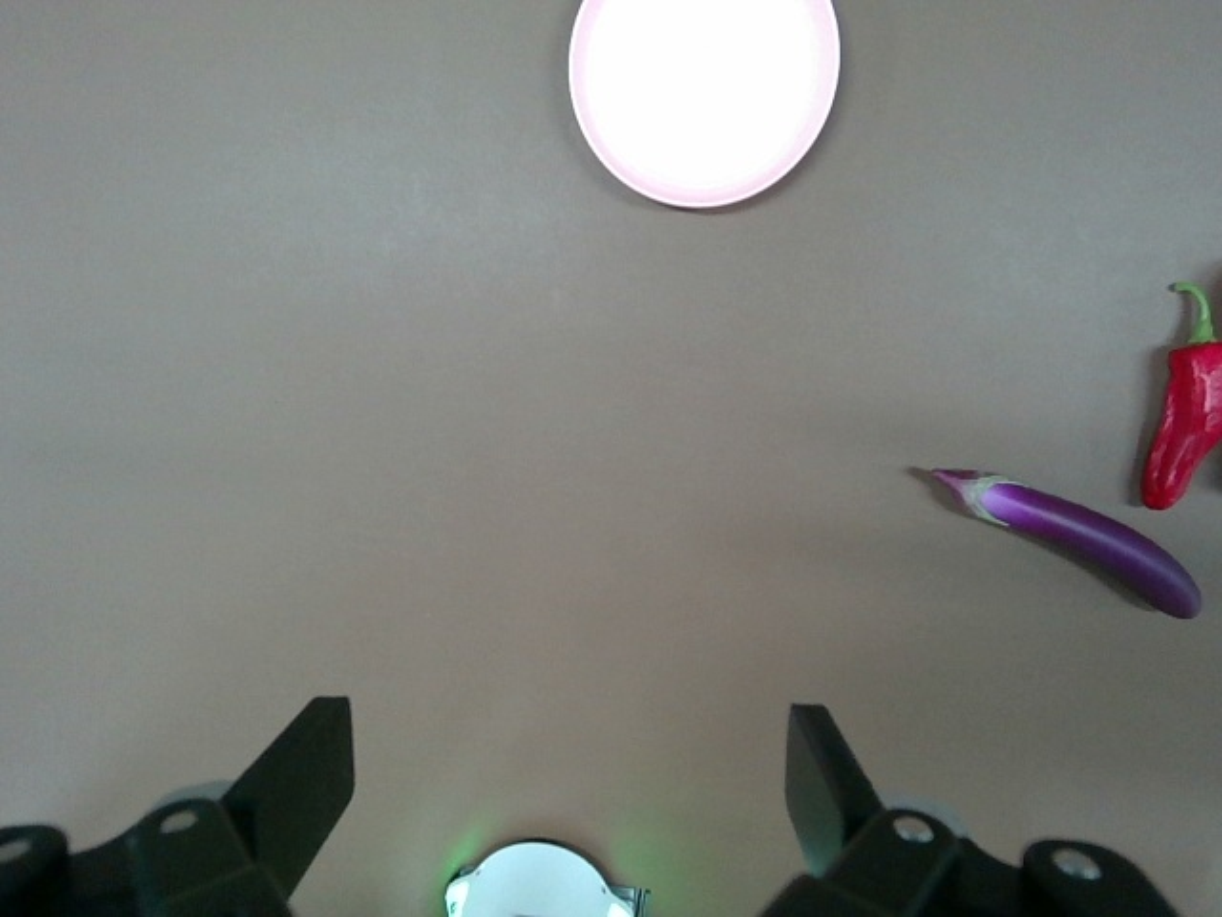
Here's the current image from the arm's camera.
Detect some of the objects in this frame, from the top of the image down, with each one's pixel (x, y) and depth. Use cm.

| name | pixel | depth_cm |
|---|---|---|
| white round plate | [692, 104] | 56.0 |
| red chili pepper | [1190, 428] | 56.5 |
| purple eggplant | [1114, 547] | 58.1 |

